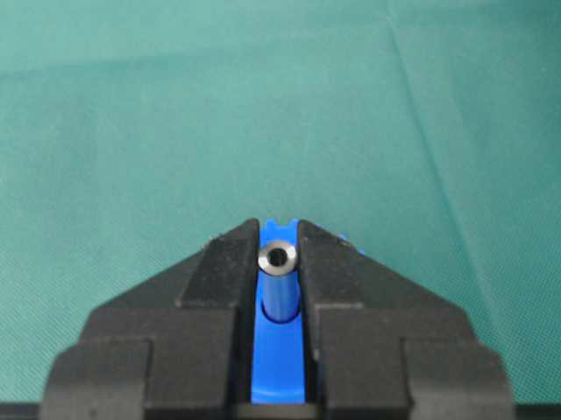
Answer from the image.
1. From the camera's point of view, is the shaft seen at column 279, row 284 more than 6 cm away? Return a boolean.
True
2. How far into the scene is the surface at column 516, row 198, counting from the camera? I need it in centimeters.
25.6 cm
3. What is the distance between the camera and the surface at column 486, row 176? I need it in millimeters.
262 mm
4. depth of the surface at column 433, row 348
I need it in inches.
3.2 in
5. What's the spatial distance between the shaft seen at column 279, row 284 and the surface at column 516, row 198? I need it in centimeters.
15.3 cm
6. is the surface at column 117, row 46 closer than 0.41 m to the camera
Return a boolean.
True
